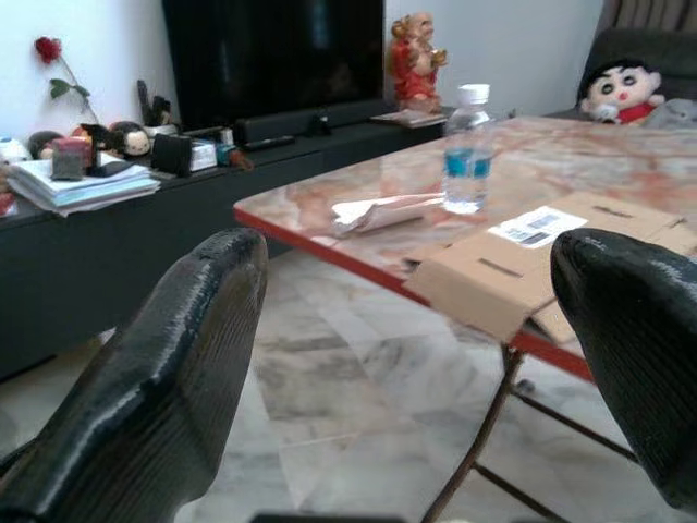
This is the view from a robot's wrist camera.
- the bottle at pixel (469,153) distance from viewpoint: 0.475 meters
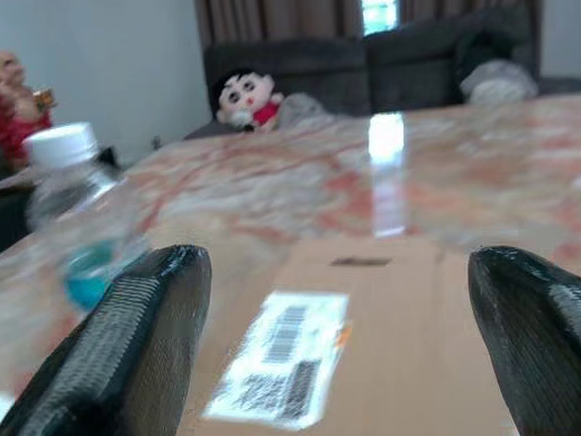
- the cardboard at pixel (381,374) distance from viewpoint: 0.214 meters
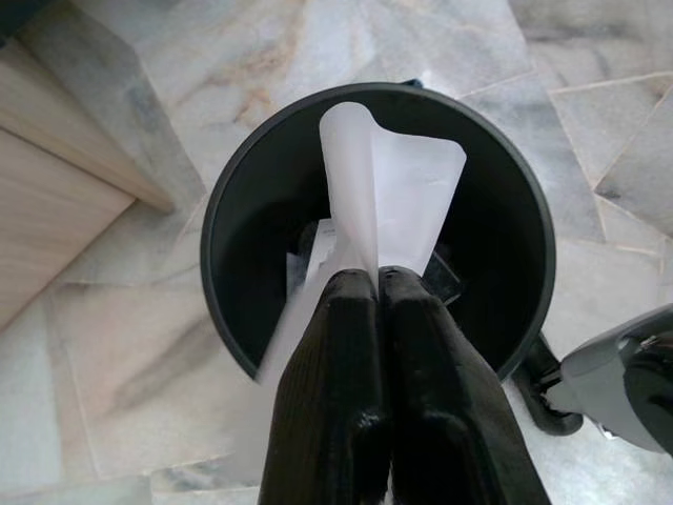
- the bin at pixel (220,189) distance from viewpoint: 0.331 meters
